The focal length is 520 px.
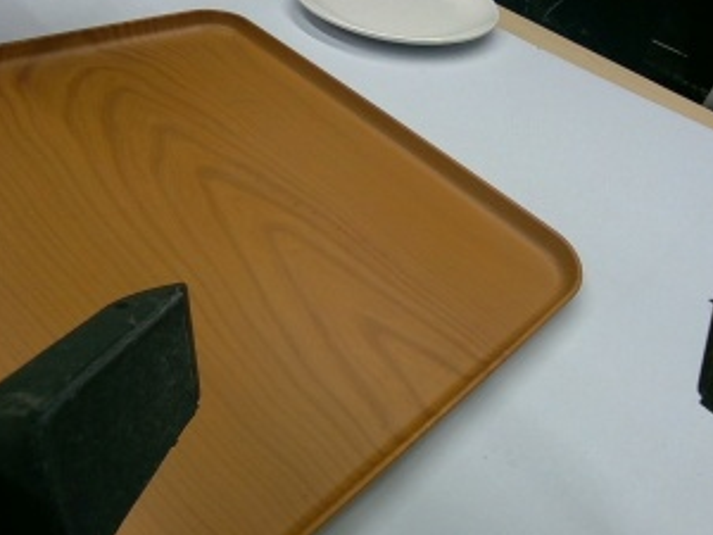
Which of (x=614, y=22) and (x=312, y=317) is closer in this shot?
(x=312, y=317)

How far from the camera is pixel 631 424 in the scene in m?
0.222

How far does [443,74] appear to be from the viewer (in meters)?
0.429

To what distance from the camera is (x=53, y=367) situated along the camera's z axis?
2.65 inches

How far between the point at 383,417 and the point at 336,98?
0.813 feet

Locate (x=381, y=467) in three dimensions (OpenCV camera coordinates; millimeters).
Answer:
(10, 74, 191)

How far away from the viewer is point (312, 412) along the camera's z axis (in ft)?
0.704

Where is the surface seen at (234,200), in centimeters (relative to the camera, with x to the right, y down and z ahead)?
(-6.8, -3.7, 29.6)

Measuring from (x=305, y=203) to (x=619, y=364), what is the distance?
0.615 feet

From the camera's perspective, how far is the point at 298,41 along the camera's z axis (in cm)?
44.5

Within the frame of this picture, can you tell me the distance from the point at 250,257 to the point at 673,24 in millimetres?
1828

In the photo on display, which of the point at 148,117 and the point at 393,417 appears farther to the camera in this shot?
the point at 148,117

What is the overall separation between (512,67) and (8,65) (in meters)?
0.385

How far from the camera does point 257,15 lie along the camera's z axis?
0.473 m

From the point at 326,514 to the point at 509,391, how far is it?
0.099 m

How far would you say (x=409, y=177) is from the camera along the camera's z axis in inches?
12.82

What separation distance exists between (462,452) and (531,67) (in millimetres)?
377

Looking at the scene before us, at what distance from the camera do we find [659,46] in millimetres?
1606

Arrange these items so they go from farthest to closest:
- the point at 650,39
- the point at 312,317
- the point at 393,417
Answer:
the point at 650,39 → the point at 312,317 → the point at 393,417

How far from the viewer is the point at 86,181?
29.7 centimetres

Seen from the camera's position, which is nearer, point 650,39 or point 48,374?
point 48,374

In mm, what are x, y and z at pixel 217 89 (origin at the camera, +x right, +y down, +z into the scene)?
(-97, -126, 375)

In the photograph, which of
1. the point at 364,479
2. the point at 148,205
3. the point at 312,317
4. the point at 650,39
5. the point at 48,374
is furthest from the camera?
the point at 650,39
